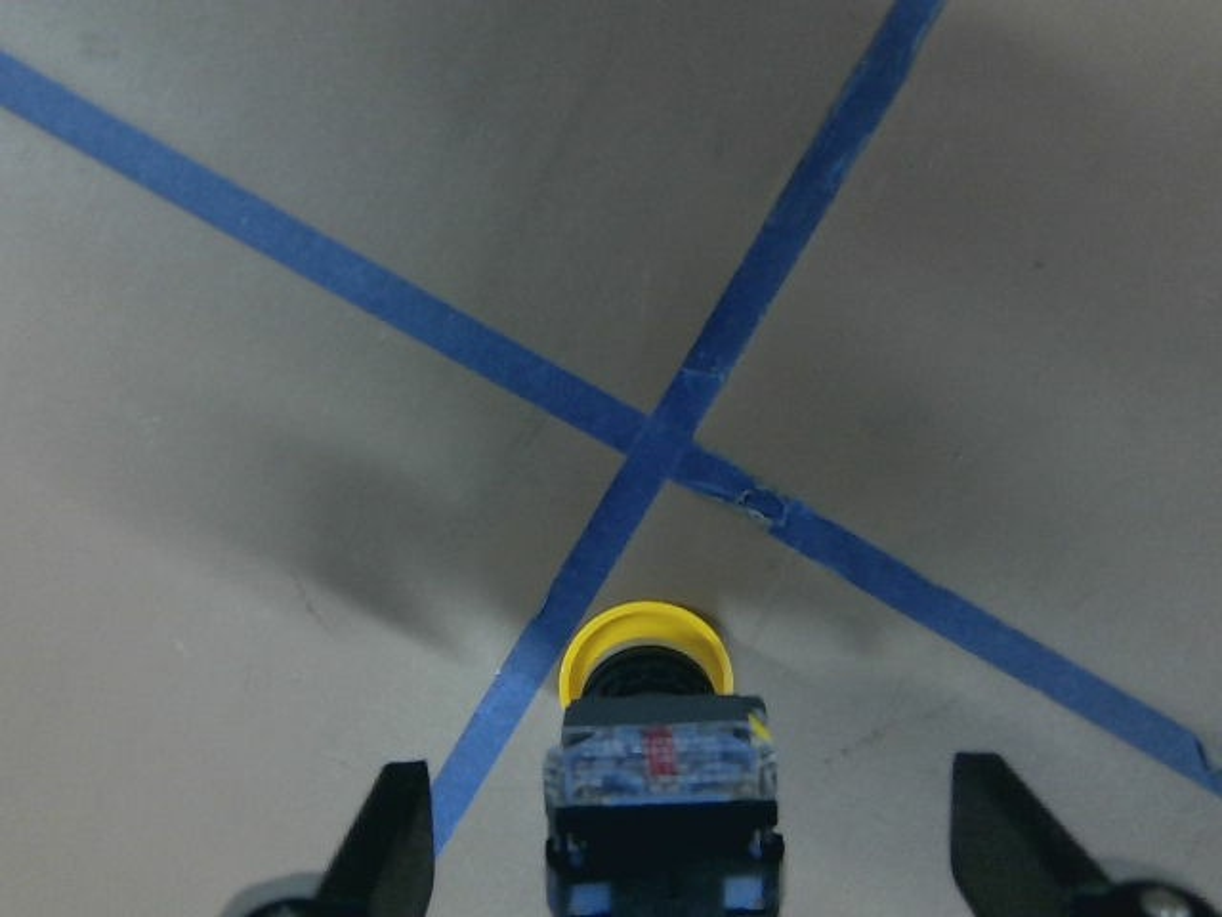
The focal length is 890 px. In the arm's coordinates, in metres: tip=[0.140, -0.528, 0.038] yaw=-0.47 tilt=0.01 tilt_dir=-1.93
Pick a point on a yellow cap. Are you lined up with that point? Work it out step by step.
Yellow cap: pixel (631, 625)
Where the gripper would land: (685, 779)
Offset right in the picture ≈ -0.009 m
Offset up in the picture ≈ 0.016 m
Picture right, in the arm's axes = (cos(yaw), sin(yaw)) = (cos(-0.47), sin(-0.47)) = (0.892, -0.453)
Picture up, in the arm's axes = (-sin(yaw), cos(yaw)) = (0.453, 0.892)
Move = offset right · picture right + offset up · picture up = -0.009 · (0.892, -0.453) + 0.016 · (0.453, 0.892) = (-0.001, 0.018) m
Goal = tip + move = (0.140, -0.528) + (-0.001, 0.018) = (0.139, -0.510) m
Distance to move = √((-0.001)² + 0.018²) = 0.018 m
Lined up (within 0.02 m)? 0.018 < 0.02, so yes
